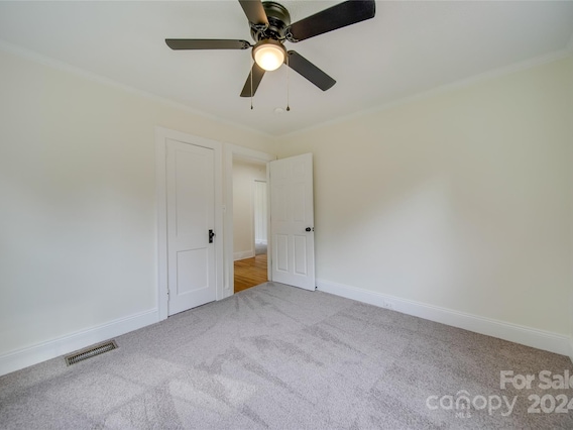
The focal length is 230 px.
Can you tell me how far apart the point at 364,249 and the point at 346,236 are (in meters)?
0.30

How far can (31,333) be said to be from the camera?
181 cm

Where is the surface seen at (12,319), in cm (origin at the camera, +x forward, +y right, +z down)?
(173, -214, 81)

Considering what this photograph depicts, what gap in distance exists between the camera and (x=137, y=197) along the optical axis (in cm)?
237

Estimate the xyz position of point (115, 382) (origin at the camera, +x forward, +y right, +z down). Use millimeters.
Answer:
(1623, -1235, 1202)

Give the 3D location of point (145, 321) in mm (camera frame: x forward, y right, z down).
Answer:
(2416, -1510, 1137)

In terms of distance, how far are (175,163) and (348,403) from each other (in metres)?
2.77

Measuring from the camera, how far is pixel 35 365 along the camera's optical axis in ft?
5.85

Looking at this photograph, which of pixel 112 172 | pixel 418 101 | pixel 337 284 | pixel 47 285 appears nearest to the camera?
pixel 47 285

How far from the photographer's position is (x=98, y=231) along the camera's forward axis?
213 centimetres

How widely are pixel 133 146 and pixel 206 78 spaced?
1.04 m

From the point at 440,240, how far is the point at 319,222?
60.8 inches

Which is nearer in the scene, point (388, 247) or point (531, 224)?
point (531, 224)

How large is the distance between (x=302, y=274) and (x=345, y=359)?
1.69 metres

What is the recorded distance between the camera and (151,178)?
2479mm

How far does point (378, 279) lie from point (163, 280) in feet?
8.48

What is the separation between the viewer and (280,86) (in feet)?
7.82

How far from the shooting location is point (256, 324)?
8.03 ft

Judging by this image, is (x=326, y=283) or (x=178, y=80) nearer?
(x=178, y=80)

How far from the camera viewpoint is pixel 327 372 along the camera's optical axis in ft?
5.70

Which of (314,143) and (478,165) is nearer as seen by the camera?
(478,165)

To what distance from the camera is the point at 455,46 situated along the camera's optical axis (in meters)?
1.89

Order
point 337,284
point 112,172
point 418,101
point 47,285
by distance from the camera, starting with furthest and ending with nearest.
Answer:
point 337,284 > point 418,101 > point 112,172 > point 47,285
